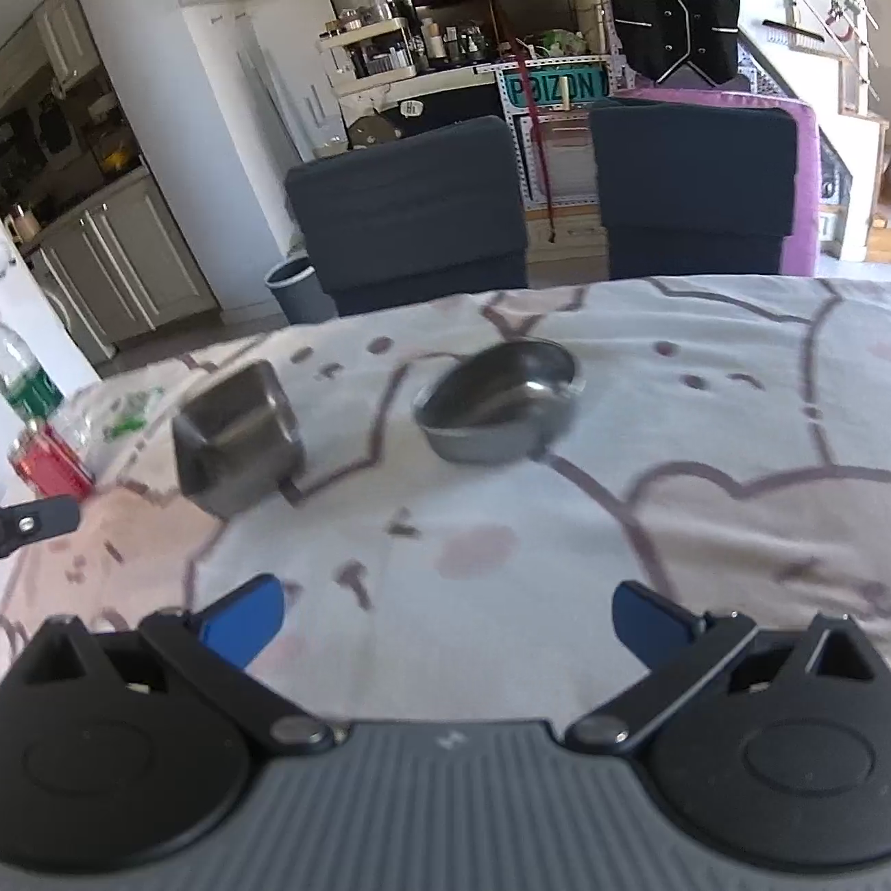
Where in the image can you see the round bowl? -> (x=498, y=401)
